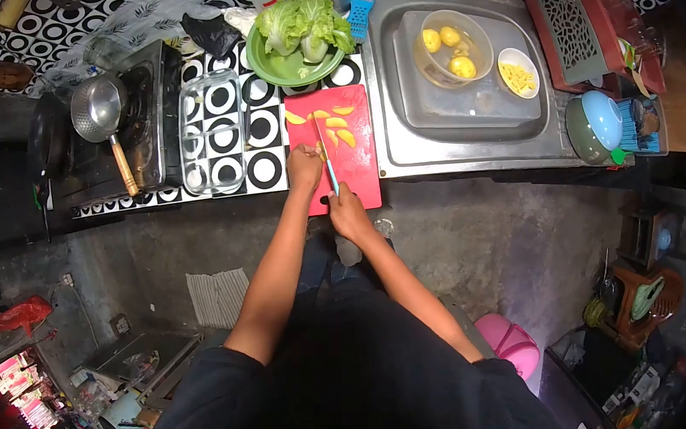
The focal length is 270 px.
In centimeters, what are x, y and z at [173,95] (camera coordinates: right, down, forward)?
(-43.5, -30.8, 52.9)

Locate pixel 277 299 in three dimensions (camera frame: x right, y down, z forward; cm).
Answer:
(-9.2, 12.3, 35.7)

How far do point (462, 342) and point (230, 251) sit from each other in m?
1.48

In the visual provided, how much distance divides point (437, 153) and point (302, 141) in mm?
301

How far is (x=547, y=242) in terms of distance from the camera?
1.41 m

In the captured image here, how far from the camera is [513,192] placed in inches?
53.90

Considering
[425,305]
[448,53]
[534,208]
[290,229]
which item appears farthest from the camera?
[534,208]

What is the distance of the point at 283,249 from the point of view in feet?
1.31

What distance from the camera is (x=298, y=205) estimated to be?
0.45 meters

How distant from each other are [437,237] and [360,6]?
1.23 m

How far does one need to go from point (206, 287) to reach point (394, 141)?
1518 mm

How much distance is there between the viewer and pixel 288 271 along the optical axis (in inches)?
15.29

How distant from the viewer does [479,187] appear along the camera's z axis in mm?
1347

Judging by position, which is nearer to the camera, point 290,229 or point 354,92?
point 290,229

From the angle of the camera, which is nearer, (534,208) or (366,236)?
(366,236)

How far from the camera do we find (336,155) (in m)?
0.57

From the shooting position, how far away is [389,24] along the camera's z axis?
53.3 cm

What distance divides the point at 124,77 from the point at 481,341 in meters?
1.57

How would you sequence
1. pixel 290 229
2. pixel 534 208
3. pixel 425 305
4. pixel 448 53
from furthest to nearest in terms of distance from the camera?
pixel 534 208
pixel 448 53
pixel 290 229
pixel 425 305

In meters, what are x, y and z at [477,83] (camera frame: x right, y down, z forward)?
(0.313, -0.293, 0.491)

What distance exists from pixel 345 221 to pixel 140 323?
2212mm

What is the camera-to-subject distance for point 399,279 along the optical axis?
406 millimetres

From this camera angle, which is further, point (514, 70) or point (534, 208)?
point (534, 208)
